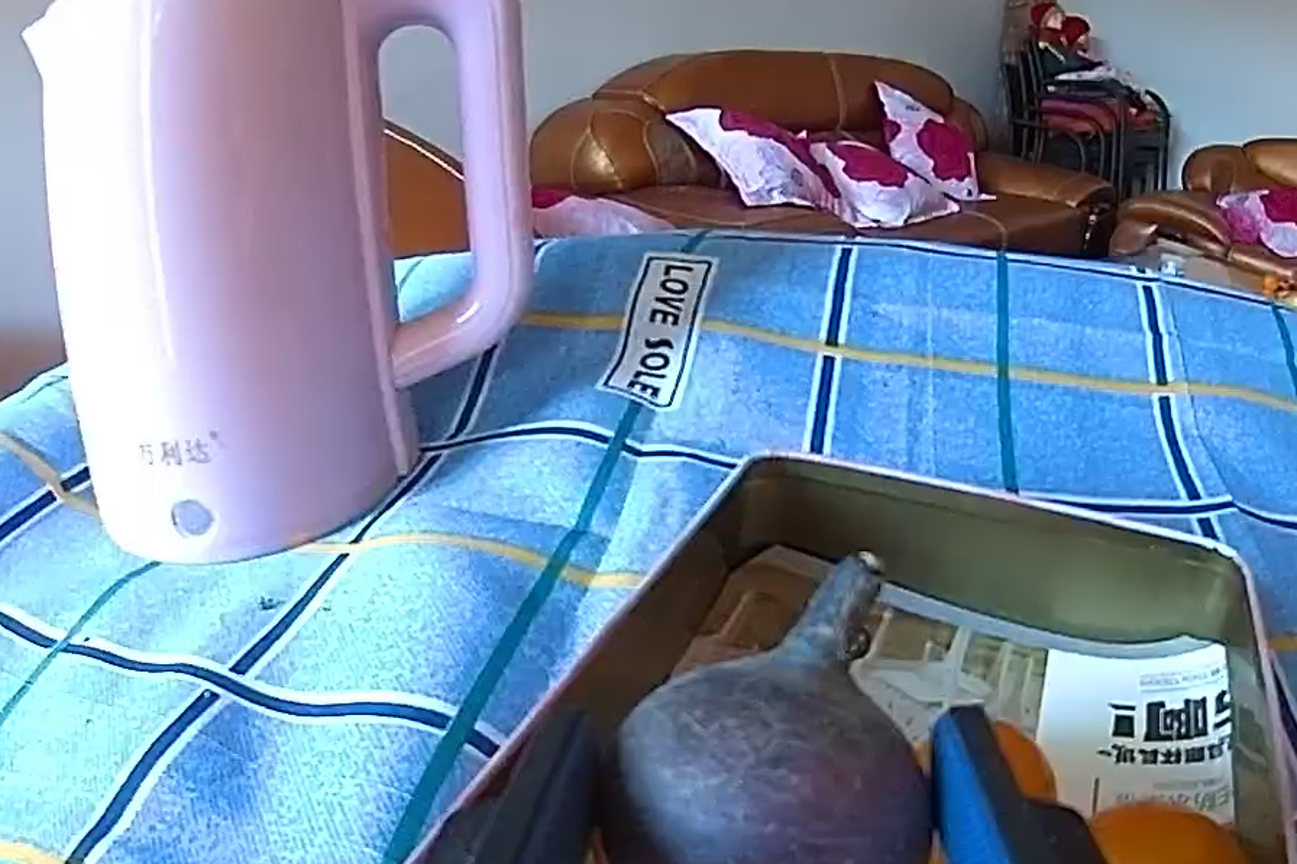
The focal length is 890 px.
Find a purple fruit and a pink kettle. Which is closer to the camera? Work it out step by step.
Purple fruit: at (767, 805), depth: about 9.9 cm
Pink kettle: at (245, 361), depth: about 25.5 cm
Compare the depths: 9.9 < 25.5
Closer to the camera: purple fruit
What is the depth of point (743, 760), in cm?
10.2
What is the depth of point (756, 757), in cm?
10.3
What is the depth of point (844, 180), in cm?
237.7
